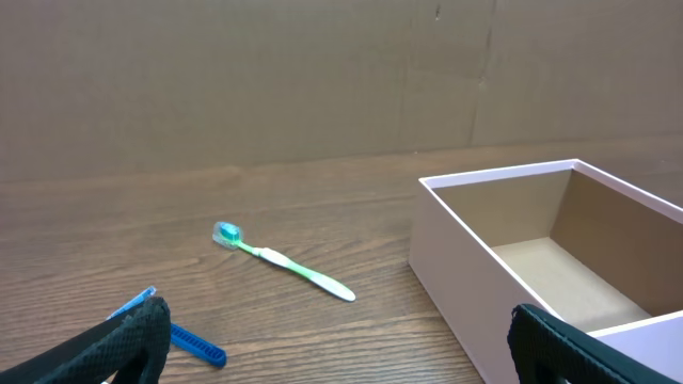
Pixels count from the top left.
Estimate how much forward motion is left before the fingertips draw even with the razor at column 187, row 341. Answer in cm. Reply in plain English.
The remaining forward travel before the fingers are even with the razor at column 187, row 341 is 12.8 centimetres.
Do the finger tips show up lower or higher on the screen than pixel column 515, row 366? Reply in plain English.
In the photo, the finger tips appear higher than pixel column 515, row 366.
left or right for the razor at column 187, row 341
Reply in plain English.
The razor at column 187, row 341 is positioned to the gripper's left.
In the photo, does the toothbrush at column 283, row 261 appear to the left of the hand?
Yep.
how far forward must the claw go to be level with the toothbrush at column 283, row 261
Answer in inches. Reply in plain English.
For the fingertips to be even with the toothbrush at column 283, row 261, the arm must advance 8.9 inches.
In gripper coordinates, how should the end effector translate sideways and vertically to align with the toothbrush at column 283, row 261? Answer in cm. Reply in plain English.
Aligning the claw with the toothbrush at column 283, row 261 in gripper coordinates takes 6.3 centimetres to the left and 15.4 centimetres down.
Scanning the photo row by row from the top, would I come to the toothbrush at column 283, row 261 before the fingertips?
Yep.
